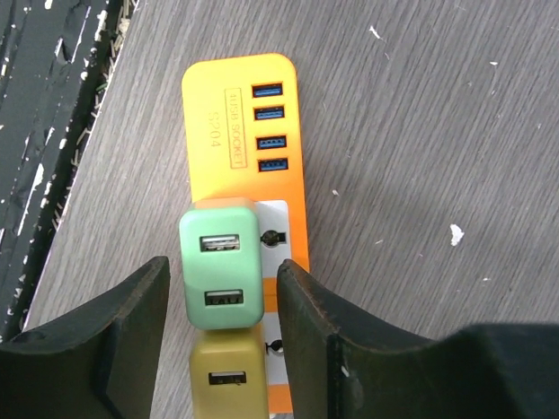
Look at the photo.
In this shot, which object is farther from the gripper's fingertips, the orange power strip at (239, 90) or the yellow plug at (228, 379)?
The orange power strip
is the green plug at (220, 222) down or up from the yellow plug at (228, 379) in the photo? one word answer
Up
